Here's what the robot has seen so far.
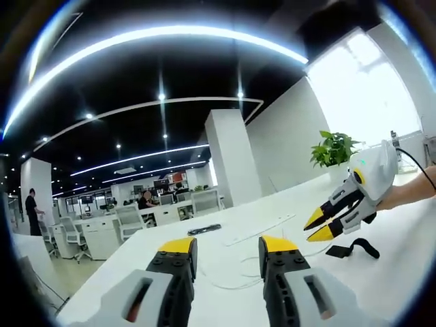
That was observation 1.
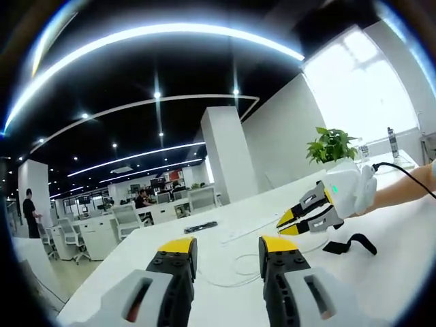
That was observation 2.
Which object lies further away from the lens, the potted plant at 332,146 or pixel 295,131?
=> pixel 295,131
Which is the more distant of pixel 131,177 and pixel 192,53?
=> pixel 131,177
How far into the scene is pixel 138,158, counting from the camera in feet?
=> approximately 15 feet
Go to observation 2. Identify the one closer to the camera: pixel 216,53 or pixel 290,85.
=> pixel 216,53
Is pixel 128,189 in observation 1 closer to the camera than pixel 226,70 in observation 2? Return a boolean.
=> false
